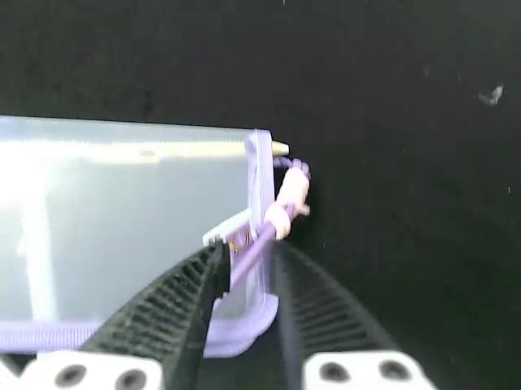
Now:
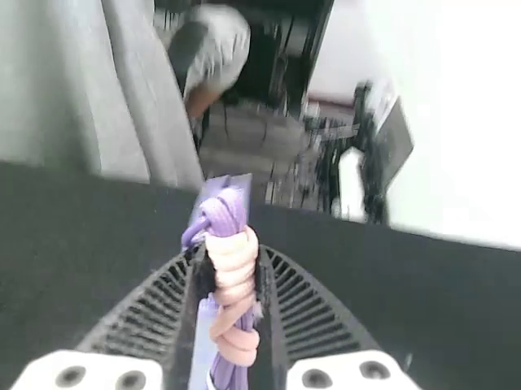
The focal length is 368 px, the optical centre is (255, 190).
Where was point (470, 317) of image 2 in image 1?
out of view
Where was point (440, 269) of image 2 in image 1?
out of view
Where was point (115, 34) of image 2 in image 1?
out of view
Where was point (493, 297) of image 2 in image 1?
out of view
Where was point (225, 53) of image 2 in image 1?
out of view
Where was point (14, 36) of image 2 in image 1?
out of view
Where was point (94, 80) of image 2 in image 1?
out of view
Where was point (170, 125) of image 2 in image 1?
out of view
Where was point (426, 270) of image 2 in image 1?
out of view
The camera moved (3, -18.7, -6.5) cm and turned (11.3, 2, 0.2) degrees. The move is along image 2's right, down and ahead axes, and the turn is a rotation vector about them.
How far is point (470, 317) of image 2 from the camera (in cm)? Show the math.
Match in image 1: out of view, so can't triangulate
Depth ≈ 38.6 cm
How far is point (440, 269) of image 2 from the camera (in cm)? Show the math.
Match in image 1: out of view, so can't triangulate
Depth ≈ 41.7 cm
